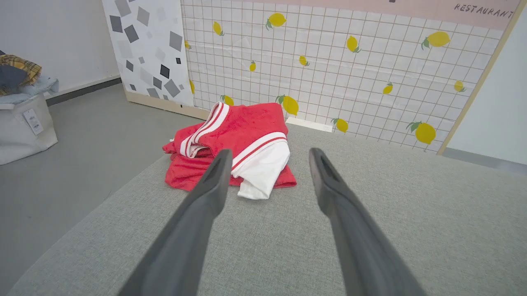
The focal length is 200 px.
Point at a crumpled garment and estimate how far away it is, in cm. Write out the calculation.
Pixel: (250, 128)
Edge pixels: (163, 149), (290, 151)
Apparent size = sqrt((290 - 163)^2 + (151 - 149)^2) = 127 px
True size: about 21.3 cm
Distance = focal length * true size / apparent size = 200 * 21.3 / 127 = 33.5 cm
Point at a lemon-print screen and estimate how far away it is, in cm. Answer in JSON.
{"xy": [349, 82], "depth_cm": 84.5}
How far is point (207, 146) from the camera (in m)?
0.296
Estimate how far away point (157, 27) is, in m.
1.025
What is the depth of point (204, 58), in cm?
102.3
